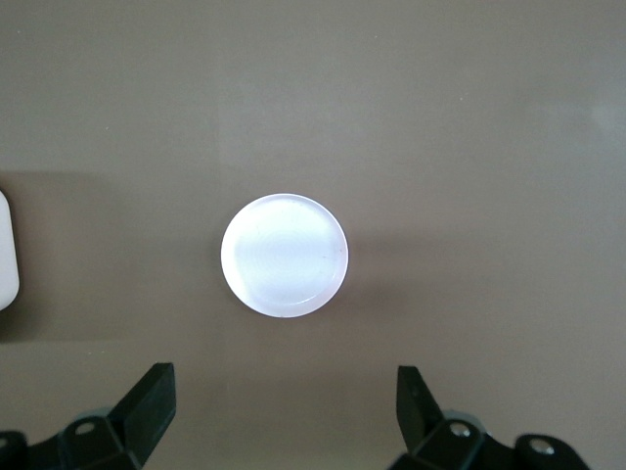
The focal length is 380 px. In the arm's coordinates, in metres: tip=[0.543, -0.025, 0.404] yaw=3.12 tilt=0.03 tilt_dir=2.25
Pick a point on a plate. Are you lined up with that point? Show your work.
Plate: pixel (284, 244)
Going straight down, the gripper lands at: (300, 239)
Error right in the image ≈ -0.025 m
Error up in the image ≈ -0.007 m
Image right, in the arm's axes = (cos(yaw), sin(yaw)) = (cos(3.12), sin(3.12)) = (-1.000, 0.022)
Image up, in the arm's axes = (-sin(yaw), cos(yaw)) = (-0.022, -1.000)
Move = error right · image right + error up · image up = -0.025 · (-1.000, 0.022) + (-0.007) · (-0.022, -1.000) = (0.025, 0.006) m
Target = tip + move = (0.543, -0.025) + (0.025, 0.006) = (0.568, -0.019) m
Length of the move = √(0.025² + 0.006²) = 0.026 m
Lined up (within 0.02 m)? 0.026 ≥ 0.02, so no
